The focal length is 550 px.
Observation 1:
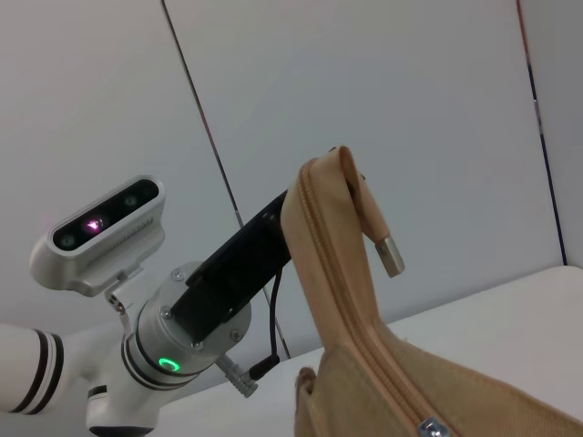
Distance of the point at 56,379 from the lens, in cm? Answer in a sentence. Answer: Along the camera's viewing axis, the point at 56,379 is 36.1 cm out.
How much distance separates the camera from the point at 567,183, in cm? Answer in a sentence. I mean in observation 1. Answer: The point at 567,183 appears at a camera distance of 68.4 cm.
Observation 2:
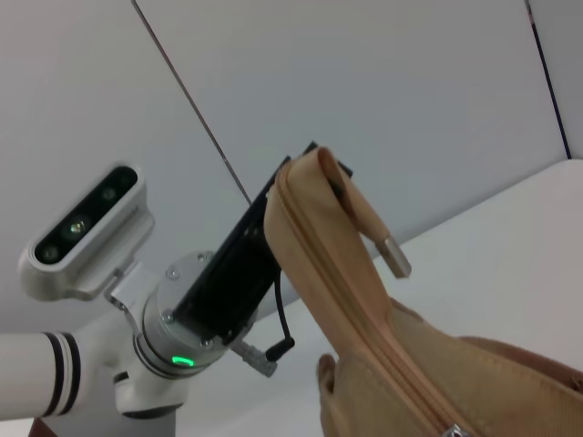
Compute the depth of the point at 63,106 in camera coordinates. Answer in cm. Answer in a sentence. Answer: In camera coordinates, the point at 63,106 has a depth of 60.0 cm.
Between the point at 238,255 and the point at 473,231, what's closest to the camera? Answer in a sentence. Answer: For the point at 238,255 versus the point at 473,231, closer to the camera is the point at 238,255.
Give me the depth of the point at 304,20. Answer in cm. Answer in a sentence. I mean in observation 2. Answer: The distance from the camera to the point at 304,20 is 60.3 cm.
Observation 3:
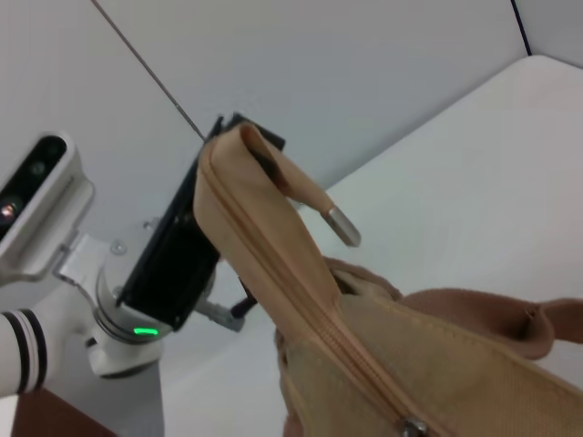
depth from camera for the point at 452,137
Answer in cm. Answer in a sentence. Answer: The z-distance from the camera to the point at 452,137 is 65.9 cm.
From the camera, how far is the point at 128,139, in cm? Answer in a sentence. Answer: By my estimate, the point at 128,139 is 62.9 cm from the camera.
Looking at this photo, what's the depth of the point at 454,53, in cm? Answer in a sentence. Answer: Measured from the camera, the point at 454,53 is 67.5 cm away.
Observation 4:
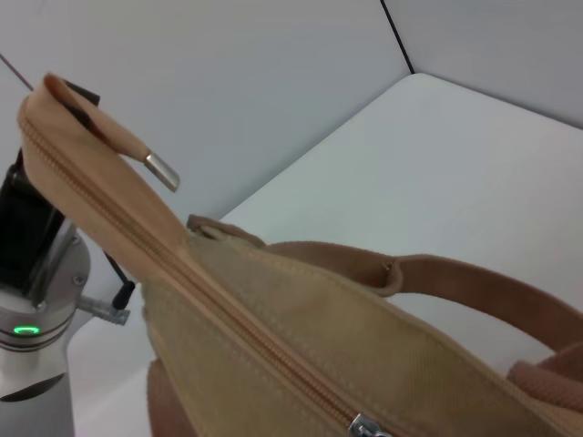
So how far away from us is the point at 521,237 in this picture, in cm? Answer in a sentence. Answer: The z-distance from the camera to the point at 521,237 is 47.0 cm.
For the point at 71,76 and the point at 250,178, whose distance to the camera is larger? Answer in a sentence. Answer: When the point at 71,76 and the point at 250,178 are compared by camera distance, the farther is the point at 250,178.
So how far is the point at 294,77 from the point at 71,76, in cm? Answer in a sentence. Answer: The point at 71,76 lies at a distance from the point at 294,77 of about 26.2 cm.
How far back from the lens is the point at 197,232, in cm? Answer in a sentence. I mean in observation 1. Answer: By my estimate, the point at 197,232 is 68.3 cm from the camera.
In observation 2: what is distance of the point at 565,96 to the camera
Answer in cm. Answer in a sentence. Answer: The camera is separated from the point at 565,96 by 66.6 cm.
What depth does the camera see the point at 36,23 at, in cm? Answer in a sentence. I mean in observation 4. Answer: The point at 36,23 sits 56.7 cm from the camera.
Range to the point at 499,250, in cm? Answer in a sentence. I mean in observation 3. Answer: The distance from the camera to the point at 499,250 is 50.6 cm.
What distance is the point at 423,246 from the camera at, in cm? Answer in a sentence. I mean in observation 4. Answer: Along the camera's viewing axis, the point at 423,246 is 51.8 cm out.
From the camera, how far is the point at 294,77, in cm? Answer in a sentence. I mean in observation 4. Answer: The point at 294,77 lies at roughly 70.3 cm from the camera.
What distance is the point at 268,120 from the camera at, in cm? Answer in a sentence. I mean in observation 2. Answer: From the lens, the point at 268,120 is about 64.3 cm away.
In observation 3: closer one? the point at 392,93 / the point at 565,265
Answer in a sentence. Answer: Looking at the point at 392,93 and the point at 565,265, the camera sits closer to the point at 565,265.
